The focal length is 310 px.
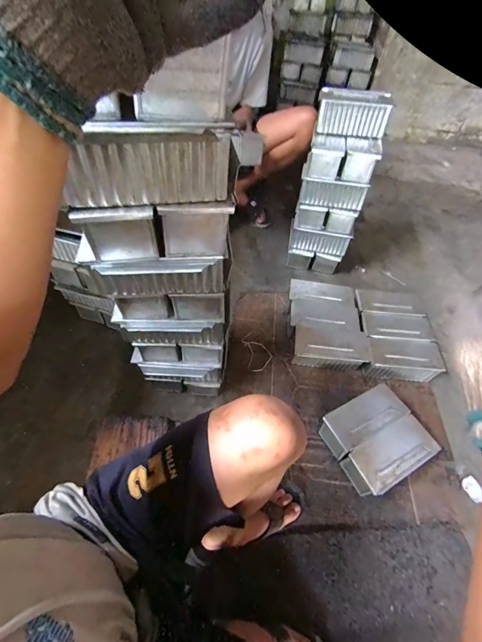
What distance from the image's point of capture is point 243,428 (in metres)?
0.37

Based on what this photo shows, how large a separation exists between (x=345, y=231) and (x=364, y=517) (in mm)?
831

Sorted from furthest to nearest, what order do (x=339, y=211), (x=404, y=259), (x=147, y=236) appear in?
(x=404, y=259) > (x=339, y=211) > (x=147, y=236)

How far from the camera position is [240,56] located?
41.25 inches

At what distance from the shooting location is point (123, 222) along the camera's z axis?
0.36 metres

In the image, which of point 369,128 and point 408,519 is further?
point 369,128

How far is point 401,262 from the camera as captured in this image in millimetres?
1289

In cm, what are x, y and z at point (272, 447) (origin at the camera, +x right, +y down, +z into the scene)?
(3.6, 14.5, 35.2)

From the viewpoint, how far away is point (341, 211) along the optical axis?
3.301 feet

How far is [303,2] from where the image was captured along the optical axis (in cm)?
176.9

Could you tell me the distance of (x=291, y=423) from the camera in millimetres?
370

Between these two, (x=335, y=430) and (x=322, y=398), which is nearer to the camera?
(x=335, y=430)

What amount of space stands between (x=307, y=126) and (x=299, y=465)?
3.735ft

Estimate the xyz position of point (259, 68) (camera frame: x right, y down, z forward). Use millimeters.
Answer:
(65, -904, 1105)

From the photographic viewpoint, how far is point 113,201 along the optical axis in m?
0.34

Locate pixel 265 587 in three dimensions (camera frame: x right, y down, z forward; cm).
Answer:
(4.8, 51.3, 59.2)

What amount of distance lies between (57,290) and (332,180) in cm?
84.7

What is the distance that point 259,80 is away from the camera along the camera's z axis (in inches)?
45.10

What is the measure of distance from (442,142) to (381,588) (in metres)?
2.44

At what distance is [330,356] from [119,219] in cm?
67.4

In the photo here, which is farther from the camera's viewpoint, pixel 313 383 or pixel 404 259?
pixel 404 259

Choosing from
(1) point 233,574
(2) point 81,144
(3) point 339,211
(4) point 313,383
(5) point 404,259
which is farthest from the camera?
(5) point 404,259

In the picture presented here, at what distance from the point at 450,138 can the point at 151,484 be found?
257.5 cm
